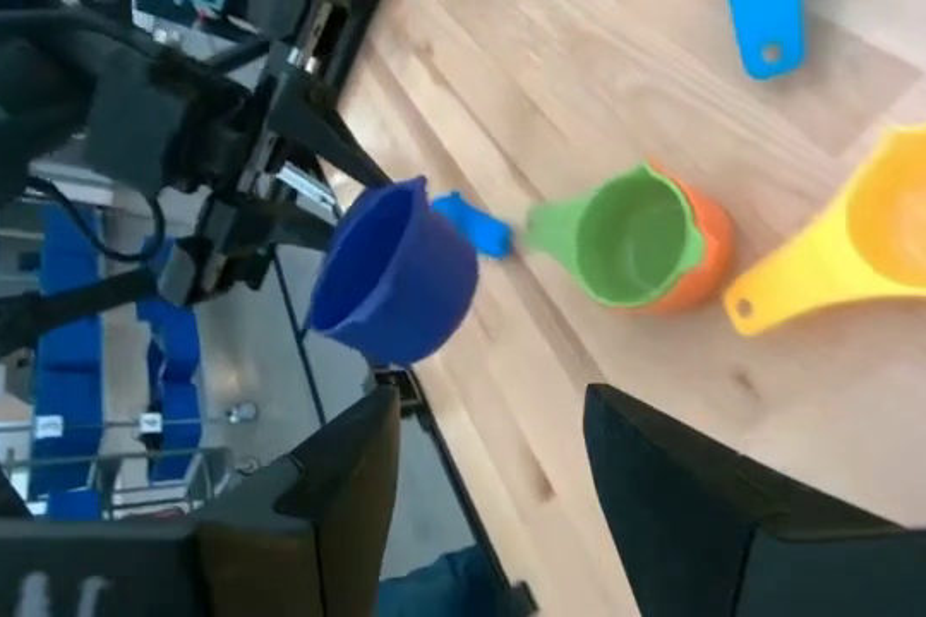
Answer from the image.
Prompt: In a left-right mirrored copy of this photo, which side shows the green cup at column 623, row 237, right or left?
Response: left

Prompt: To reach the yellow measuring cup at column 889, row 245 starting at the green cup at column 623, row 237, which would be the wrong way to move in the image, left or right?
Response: left

